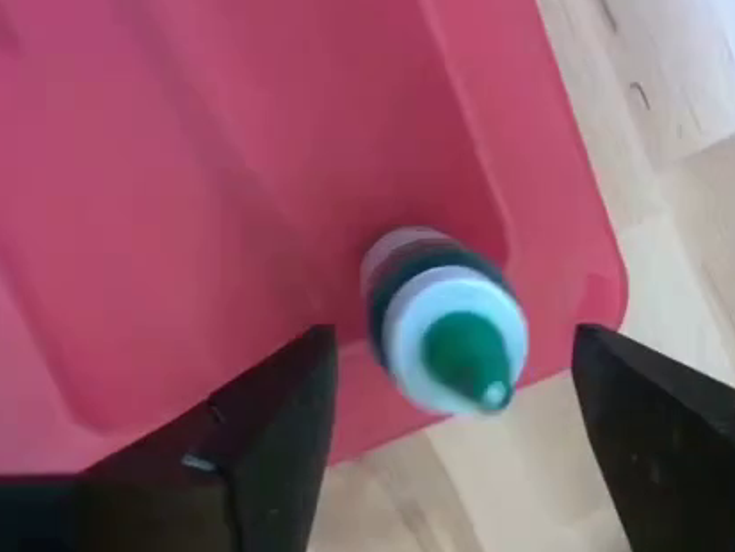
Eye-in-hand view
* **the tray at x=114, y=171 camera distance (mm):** 199
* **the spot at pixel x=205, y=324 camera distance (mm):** 207
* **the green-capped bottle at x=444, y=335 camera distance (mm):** 114
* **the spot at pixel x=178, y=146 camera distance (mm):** 199
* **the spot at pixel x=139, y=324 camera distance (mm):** 207
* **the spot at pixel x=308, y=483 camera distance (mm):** 86
